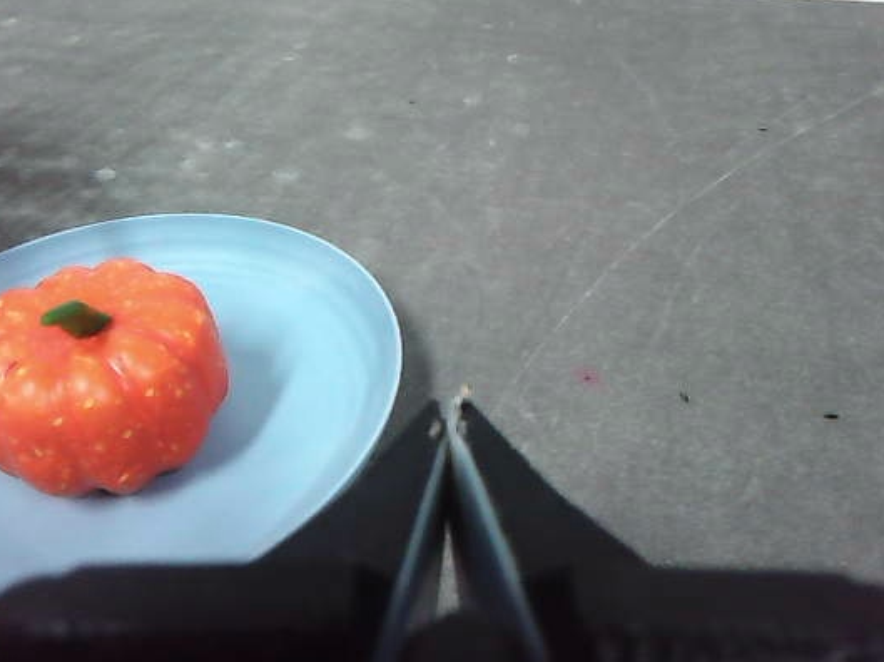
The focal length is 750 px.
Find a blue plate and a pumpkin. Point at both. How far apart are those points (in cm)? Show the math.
Blue plate: pixel (308, 325), depth ≈ 31.8 cm
Pumpkin: pixel (92, 383), depth ≈ 22.4 cm
Gap across the image ≈ 4.7 cm
Depth gap = 31.8 - 22.4 = 9.4 cm
Distance = sqrt(gap across the image^2 + depth gap^2) = sqrt(4.7^2 + 9.4^2) = 10.5 cm
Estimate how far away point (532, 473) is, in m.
0.100
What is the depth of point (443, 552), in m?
0.120
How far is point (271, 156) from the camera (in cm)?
44.7
